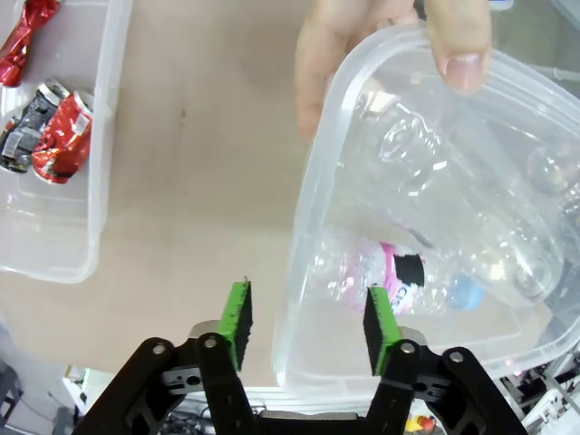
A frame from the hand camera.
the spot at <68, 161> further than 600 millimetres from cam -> Nope
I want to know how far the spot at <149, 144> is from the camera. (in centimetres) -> About 33 centimetres from the camera.
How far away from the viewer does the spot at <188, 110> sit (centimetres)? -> The camera is 33 centimetres from the spot at <188, 110>.
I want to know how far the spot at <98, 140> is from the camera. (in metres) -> Roughly 0.25 metres.
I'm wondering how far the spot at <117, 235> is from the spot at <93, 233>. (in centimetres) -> Roughly 11 centimetres in a straight line.
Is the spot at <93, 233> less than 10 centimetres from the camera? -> Nope
